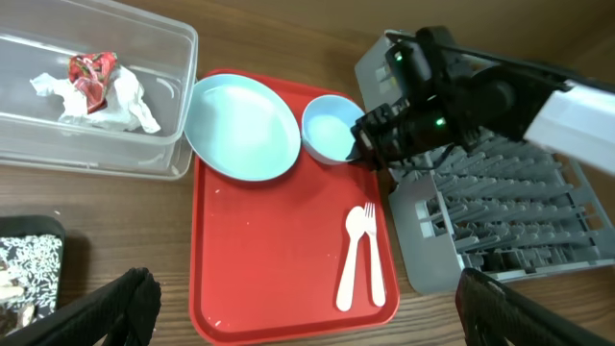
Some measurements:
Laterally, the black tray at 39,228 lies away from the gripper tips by 0.285 m to the left.
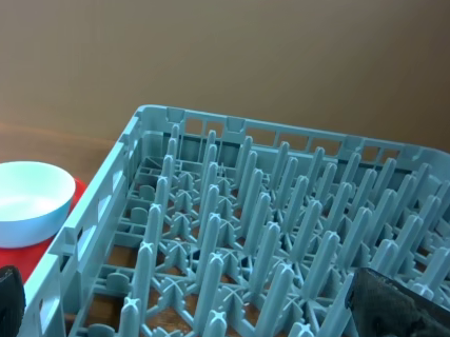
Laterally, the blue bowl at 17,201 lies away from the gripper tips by 0.205 m to the left.
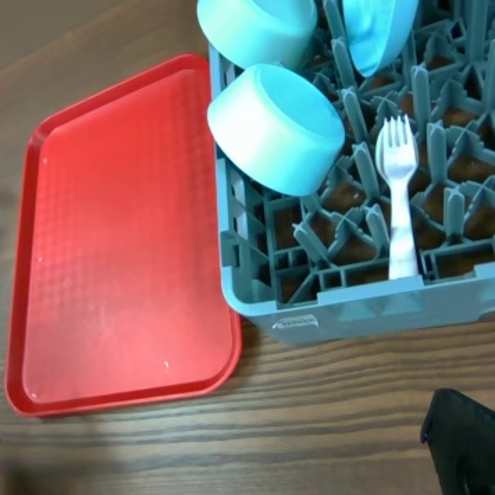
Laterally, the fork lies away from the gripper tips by 0.147 m to the right.
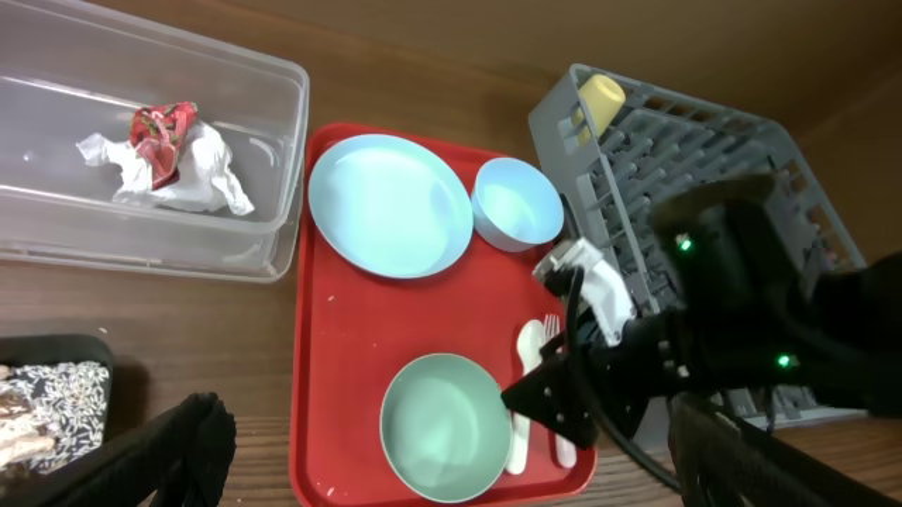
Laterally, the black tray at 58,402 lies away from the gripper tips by 0.280 m to the left.
